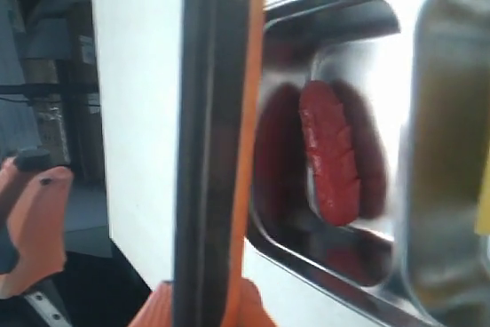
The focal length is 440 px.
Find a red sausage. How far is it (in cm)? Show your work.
Location: (327, 132)
Endpoints: (317, 81), (343, 225)
Size in the image = √((343 − 317)² + (225 − 81)²) = 146 px
Physical size ≈ 9.5 cm
Distance from the camera = focal length × physical size ÷ size in the image = 440 × 9.5 ÷ 146 = 28.6 cm
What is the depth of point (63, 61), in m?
1.966
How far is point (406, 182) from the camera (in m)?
0.179
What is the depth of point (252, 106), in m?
0.072
